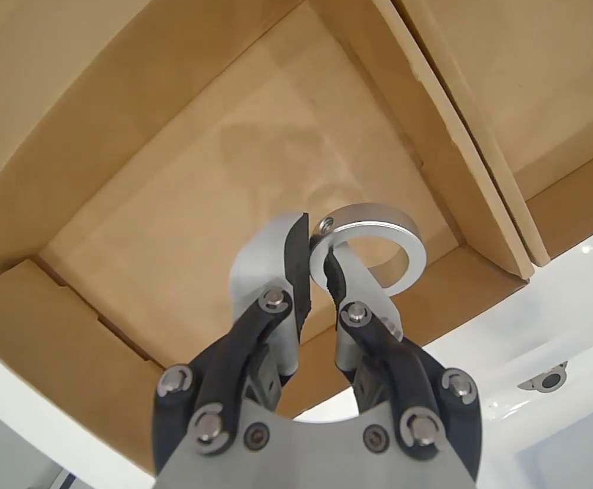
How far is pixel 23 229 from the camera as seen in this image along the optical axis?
0.665 ft

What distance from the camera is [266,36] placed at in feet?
0.57

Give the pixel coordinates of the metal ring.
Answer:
(361, 215)

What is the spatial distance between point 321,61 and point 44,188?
19.7cm

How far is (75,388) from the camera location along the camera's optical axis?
0.22m

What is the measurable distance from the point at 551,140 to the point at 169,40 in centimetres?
25.6

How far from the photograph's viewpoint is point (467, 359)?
0.831 ft

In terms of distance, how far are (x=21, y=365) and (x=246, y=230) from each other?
18.8cm

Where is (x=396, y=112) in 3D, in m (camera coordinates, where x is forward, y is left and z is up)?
(0.176, -0.065, 0.086)

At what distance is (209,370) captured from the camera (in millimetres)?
71

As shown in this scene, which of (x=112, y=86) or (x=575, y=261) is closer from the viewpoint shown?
(x=112, y=86)

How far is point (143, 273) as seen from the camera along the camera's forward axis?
23.9cm

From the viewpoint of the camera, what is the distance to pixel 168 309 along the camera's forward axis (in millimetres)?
249

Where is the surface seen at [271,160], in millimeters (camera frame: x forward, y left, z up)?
(202, 18, 60)

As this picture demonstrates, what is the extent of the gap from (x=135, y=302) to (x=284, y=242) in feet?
0.69

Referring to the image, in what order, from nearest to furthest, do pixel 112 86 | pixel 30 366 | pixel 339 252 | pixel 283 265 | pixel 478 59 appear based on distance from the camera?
pixel 283 265 < pixel 339 252 < pixel 112 86 < pixel 478 59 < pixel 30 366

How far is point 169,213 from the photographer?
0.22 metres

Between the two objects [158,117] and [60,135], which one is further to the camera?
[158,117]
